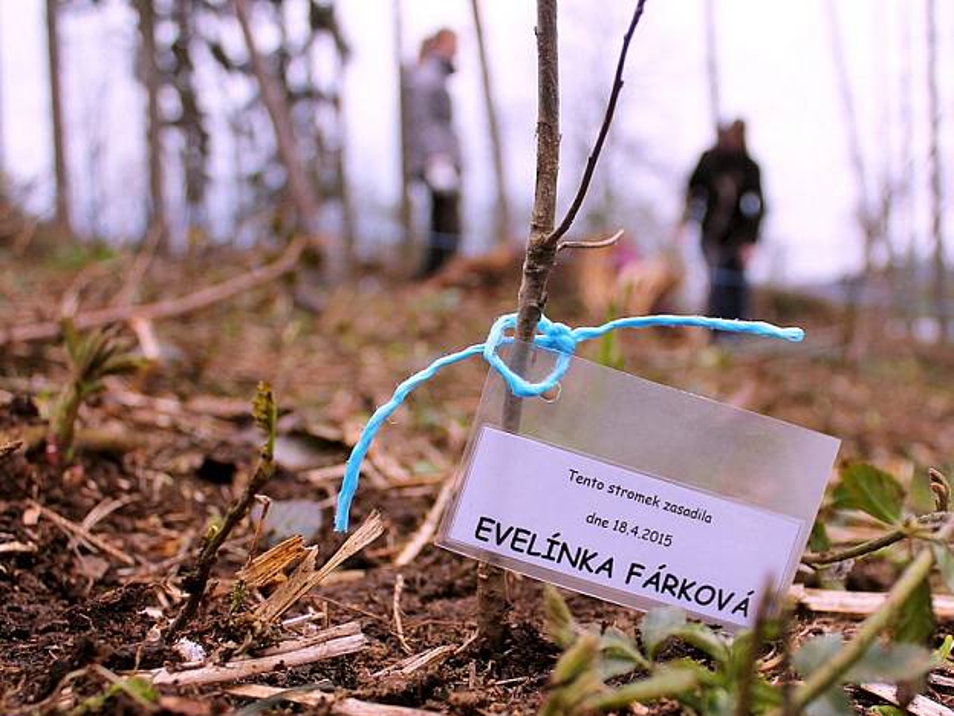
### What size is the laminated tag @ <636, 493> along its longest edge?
0.091 m.

